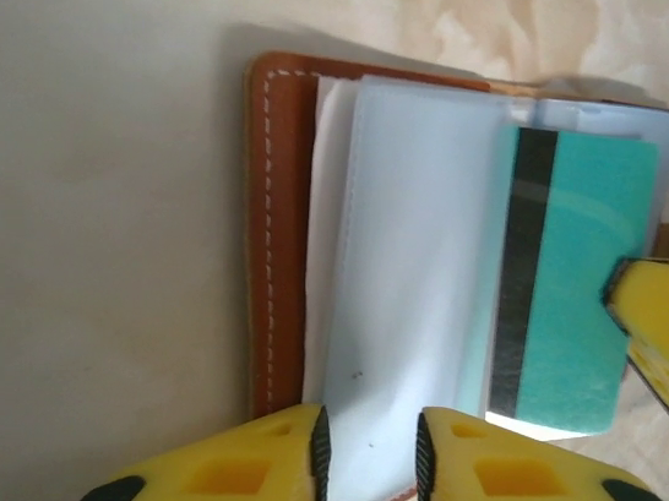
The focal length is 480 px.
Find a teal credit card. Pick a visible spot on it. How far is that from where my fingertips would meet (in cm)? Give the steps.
Where the fingertips would meet: at (373, 428), depth ≈ 9.4 cm
Teal credit card: at (580, 202), depth ≈ 12.4 cm
Forward = object depth − fingertip depth = 12.4 − 9.4 = 3.0 cm
Right of the fingertips ≈ 5.4 cm
Down from the fingertips ≈ -4.7 cm
Total distance = √(forward² + right² + down²) = √(3.0² + 5.4² + (-4.7)²) = 7.8 cm
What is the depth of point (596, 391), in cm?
13.9
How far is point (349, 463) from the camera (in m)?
0.10
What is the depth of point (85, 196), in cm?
6.7
